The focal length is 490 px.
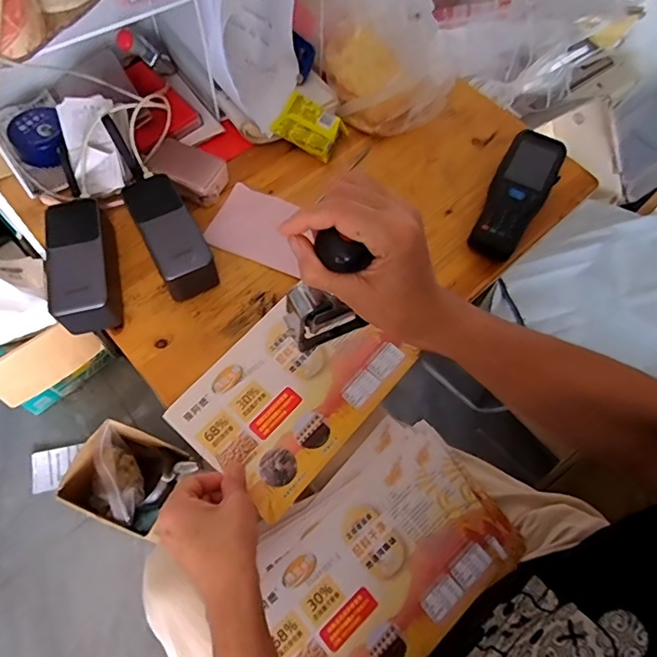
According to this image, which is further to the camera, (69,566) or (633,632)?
(69,566)

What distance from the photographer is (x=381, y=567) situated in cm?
44.3

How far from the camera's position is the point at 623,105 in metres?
1.079

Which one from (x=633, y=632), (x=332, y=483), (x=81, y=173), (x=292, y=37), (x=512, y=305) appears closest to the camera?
(x=633, y=632)

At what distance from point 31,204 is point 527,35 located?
3.024ft

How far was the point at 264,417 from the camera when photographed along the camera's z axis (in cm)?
45.9

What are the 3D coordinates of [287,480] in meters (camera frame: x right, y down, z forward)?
(-0.036, 0.134, 0.436)

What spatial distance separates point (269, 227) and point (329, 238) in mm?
302

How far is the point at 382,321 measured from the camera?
1.068 ft

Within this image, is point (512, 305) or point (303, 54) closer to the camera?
point (303, 54)

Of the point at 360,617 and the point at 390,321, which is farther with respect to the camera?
the point at 360,617

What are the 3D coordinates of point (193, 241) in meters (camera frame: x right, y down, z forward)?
(-0.136, -0.087, 0.495)

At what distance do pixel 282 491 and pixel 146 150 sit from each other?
1.378 feet

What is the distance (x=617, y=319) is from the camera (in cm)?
81.4

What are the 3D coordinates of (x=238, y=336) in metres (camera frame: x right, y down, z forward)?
(-0.091, 0.008, 0.501)

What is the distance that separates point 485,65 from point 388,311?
0.858 m

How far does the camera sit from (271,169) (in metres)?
0.614

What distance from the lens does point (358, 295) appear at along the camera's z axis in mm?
315

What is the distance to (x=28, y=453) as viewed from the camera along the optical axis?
3.057ft

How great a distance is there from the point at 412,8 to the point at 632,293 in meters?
0.568

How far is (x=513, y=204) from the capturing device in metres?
0.550

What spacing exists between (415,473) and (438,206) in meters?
0.305

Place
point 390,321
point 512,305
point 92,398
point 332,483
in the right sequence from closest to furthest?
point 390,321 < point 332,483 < point 512,305 < point 92,398
